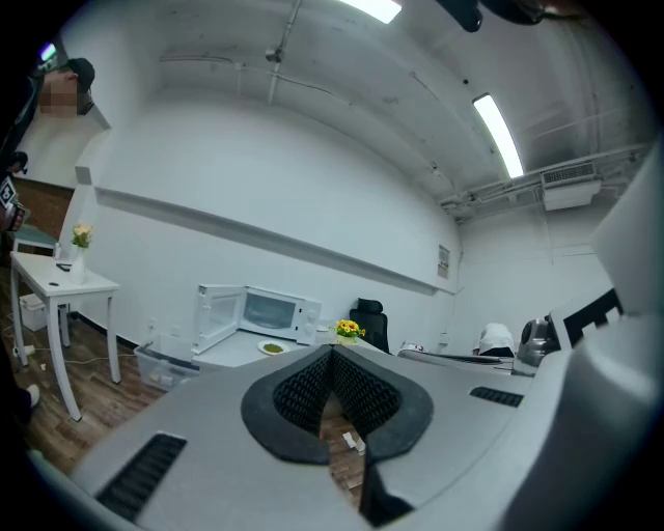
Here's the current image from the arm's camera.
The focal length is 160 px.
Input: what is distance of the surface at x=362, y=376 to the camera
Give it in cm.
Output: Approximately 7.5 cm.
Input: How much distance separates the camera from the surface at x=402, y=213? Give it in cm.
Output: 202.7 cm.
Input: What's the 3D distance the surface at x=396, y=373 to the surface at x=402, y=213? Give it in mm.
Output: Close to 2332 mm.
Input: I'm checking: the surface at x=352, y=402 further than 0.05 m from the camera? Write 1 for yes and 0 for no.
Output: 1
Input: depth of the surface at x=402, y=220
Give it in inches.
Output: 79.3 in.
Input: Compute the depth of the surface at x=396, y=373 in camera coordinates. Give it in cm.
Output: Maybe 6.7 cm.
